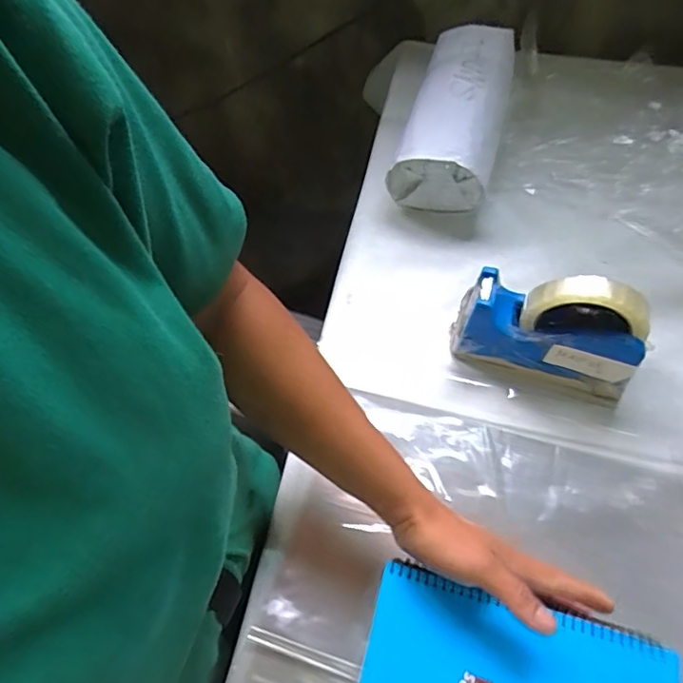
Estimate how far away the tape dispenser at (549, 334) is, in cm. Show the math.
Edges: (462, 299), (646, 349)
Physical size ≈ 17.2 cm
Size in pixels = √((646 - 462)² + (349 - 299)²) = 191 px
Focal length ≈ 540 px
Depth = focal length · physical size / size in pixels = 540 · 17.2 / 191 = 48.6 cm
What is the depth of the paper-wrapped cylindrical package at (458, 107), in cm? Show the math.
Edges: (488, 26), (427, 211)
Physical size ≈ 23.5 cm
Size in pixels = √((488 - 427)² + (211 - 26)²) = 195 px
Depth = focal length · physical size / size in pixels = 540 · 23.5 / 195 = 65.1 cm
